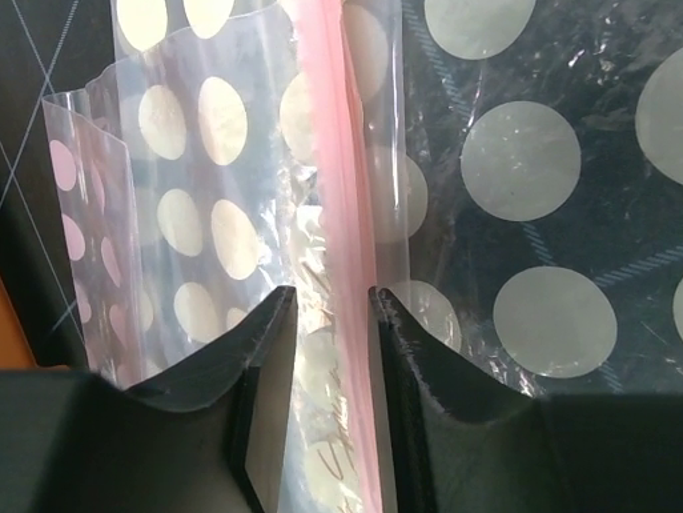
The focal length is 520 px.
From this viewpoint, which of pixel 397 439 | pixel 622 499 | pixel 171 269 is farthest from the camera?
pixel 171 269

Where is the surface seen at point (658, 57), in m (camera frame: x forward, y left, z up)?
(0.100, -0.062, 0.039)

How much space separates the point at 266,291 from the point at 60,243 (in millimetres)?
214

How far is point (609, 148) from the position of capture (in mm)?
111

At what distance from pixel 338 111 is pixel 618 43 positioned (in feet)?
0.236

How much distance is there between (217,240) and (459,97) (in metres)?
0.113

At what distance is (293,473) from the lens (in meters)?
0.201

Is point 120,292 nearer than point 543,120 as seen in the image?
No

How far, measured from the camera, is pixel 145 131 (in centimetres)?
22.5

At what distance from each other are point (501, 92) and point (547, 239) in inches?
1.46

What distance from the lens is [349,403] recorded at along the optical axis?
175 mm

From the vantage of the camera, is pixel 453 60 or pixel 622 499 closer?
pixel 622 499

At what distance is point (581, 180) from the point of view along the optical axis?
0.117 m

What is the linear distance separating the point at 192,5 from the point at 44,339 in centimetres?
32.2

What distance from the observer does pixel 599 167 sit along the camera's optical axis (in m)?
0.113

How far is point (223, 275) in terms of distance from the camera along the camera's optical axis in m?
0.208

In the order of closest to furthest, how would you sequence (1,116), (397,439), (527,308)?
1. (397,439)
2. (527,308)
3. (1,116)

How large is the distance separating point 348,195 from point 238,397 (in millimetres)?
90

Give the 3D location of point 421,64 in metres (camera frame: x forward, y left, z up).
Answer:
(0.134, -0.021, 0.050)

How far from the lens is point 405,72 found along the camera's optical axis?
13.7 cm

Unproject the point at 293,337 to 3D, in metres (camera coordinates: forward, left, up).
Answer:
(0.133, 0.012, -0.020)

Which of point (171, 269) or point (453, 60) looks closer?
point (453, 60)

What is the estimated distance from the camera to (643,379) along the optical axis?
120 mm
